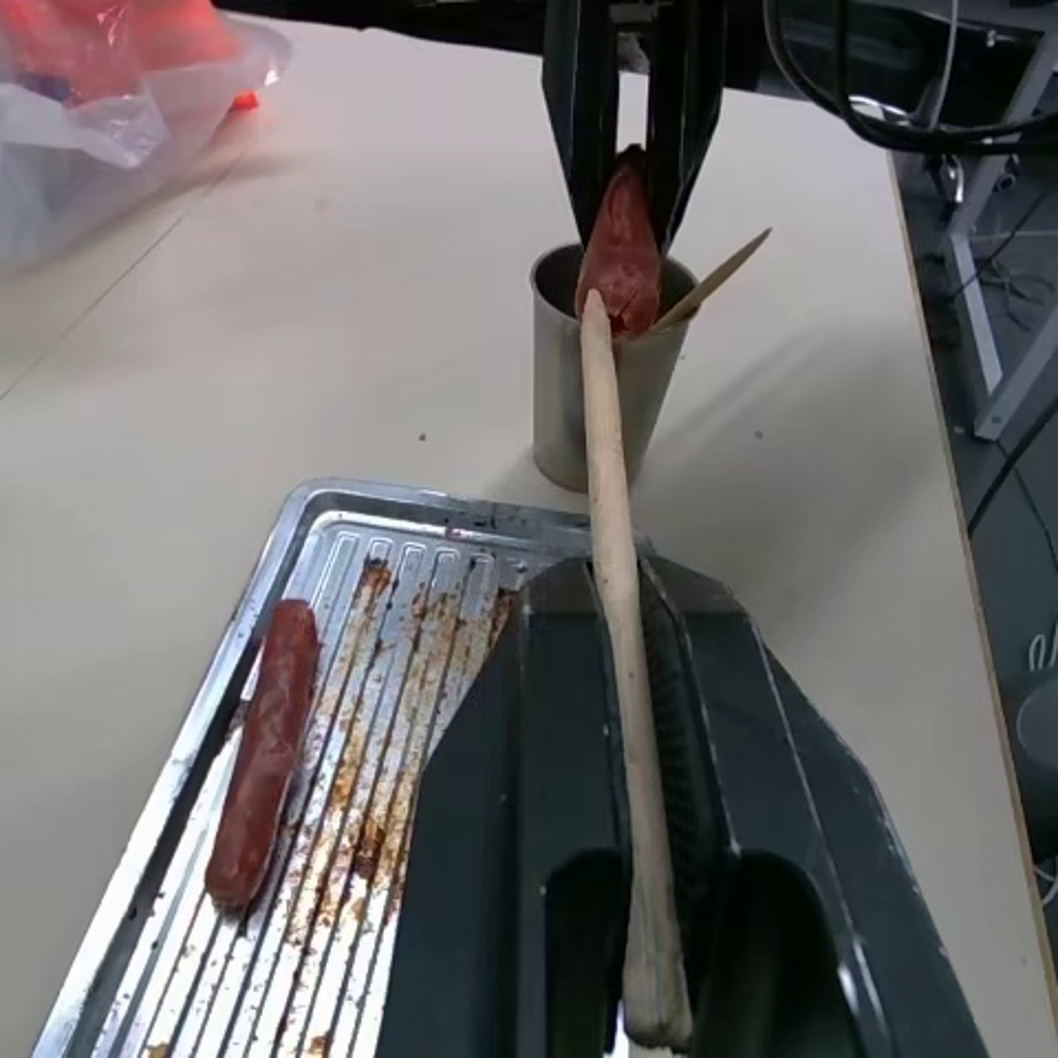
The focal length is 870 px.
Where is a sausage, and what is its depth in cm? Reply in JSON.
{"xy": [274, 728], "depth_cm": 25.2}
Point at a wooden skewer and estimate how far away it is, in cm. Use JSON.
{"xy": [655, 986], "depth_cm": 6.5}
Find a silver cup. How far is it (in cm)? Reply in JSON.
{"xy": [554, 351], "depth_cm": 30.7}
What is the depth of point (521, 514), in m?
0.327
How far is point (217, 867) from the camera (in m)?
0.224
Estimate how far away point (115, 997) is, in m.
0.209
